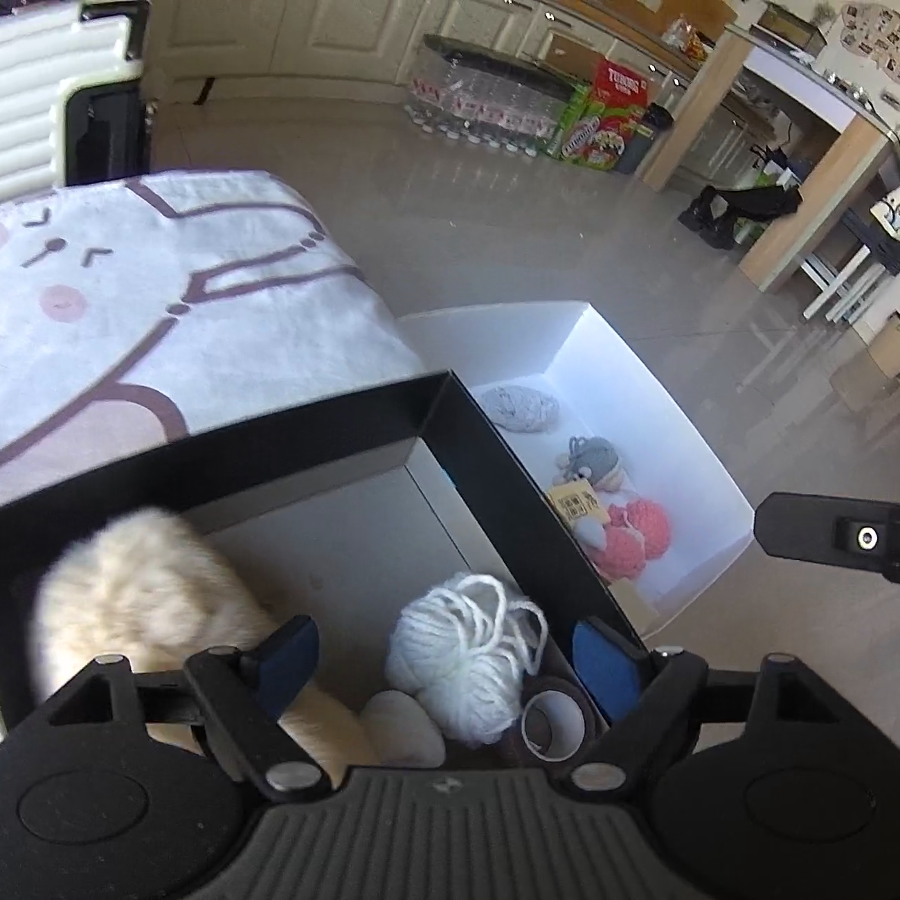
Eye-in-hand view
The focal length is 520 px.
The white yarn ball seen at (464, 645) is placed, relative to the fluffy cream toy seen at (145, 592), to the right in this shot.
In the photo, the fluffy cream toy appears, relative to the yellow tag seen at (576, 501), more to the left.
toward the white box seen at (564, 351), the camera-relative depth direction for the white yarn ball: farther
